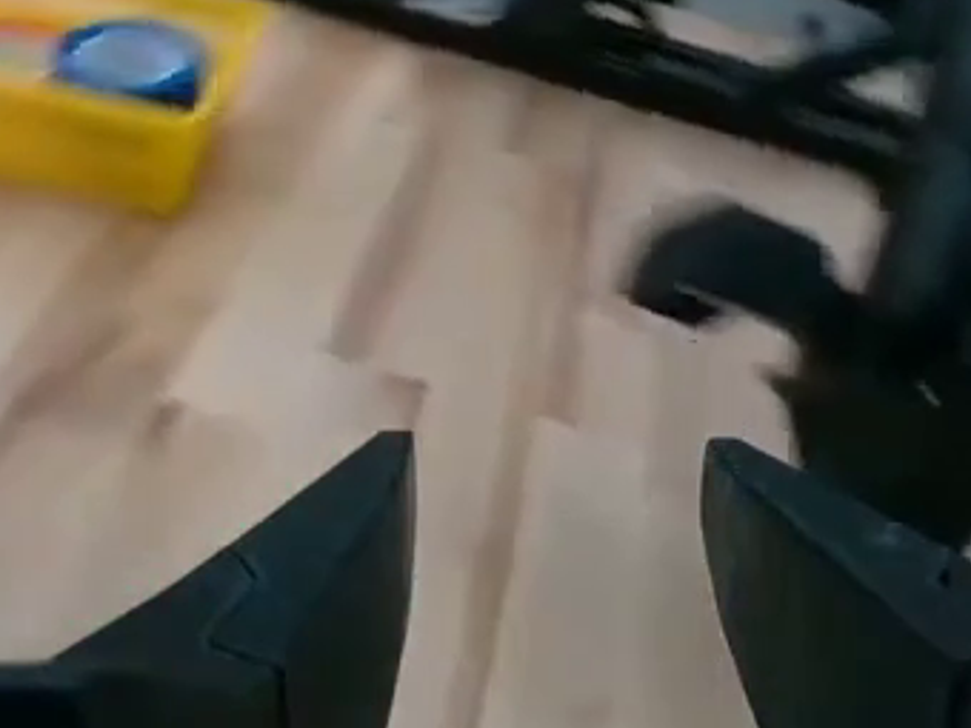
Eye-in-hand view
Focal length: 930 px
Question: Suppose the gripper doesn't move. Would the yellow basket near (104, 147) need to move left to come in line with it?
Options: Yes | No
Answer: No

Question: Is advancing the gripper 0.81 m enough to take its fingertips past the yellow basket near (104, 147)?
Options: Yes | No
Answer: Yes

